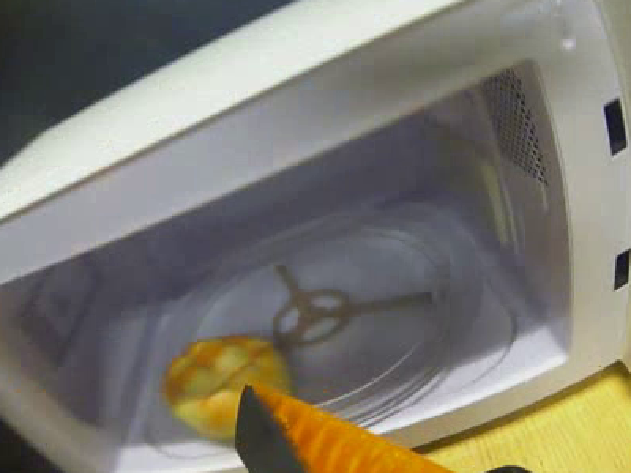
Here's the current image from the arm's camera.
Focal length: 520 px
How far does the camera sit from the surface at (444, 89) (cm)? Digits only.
15.0

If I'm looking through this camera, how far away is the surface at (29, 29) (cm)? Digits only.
40.9

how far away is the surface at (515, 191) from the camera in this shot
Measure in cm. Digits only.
25.7

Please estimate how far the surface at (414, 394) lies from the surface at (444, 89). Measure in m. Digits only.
0.182

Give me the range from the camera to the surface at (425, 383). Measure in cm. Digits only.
26.6

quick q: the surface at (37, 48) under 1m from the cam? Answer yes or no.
Yes.

